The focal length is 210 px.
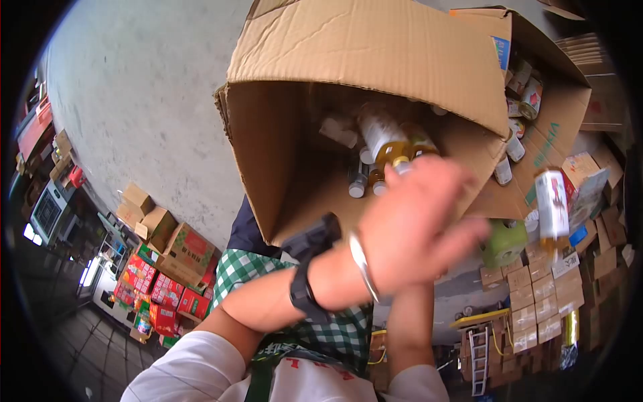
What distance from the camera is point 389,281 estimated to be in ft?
0.44

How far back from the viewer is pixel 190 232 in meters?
1.35

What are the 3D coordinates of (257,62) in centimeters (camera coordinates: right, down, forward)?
(-7.6, -14.9, 18.4)

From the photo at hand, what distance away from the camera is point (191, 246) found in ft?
4.27

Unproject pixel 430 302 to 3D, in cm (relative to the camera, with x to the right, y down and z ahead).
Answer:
(16.2, 16.3, 26.1)

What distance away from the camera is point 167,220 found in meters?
1.25

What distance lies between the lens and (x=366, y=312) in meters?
0.40

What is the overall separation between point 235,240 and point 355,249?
1.205 ft

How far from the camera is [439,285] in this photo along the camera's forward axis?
63.48 inches

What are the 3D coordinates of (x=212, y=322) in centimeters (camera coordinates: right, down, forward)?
(-13.7, 15.0, 18.8)

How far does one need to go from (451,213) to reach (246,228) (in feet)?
1.40

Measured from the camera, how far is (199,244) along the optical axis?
1.38m

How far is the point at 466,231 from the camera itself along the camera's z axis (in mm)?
119

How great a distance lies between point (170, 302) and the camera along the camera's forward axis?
129.8 centimetres
